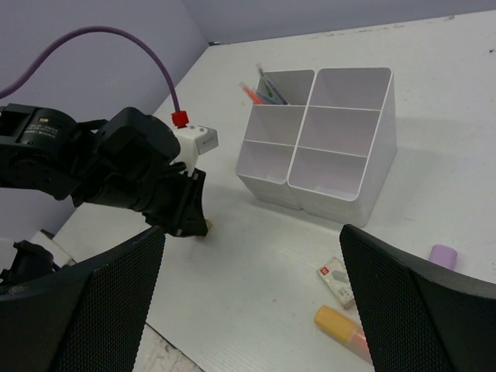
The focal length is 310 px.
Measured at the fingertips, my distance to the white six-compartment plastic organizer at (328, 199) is 23.2 cm.
